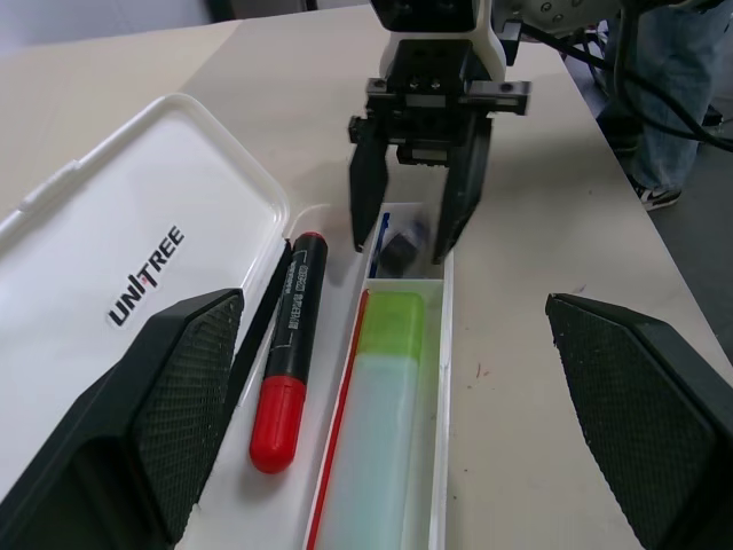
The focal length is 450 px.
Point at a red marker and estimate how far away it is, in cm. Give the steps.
Location: (289, 350)
Endpoints: (270, 349), (311, 356)
Size in pixels = √((311 - 270)² + (356 - 349)²) = 42 px
Actual size ≈ 1.6 cm
Depth = focal length · actual size / size in pixels = 450 · 1.6 / 42 = 17.1 cm
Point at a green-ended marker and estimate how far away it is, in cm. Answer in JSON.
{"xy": [384, 401], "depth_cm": 16.9}
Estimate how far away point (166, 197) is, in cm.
19.1
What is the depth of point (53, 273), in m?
0.14
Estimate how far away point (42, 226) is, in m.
0.15
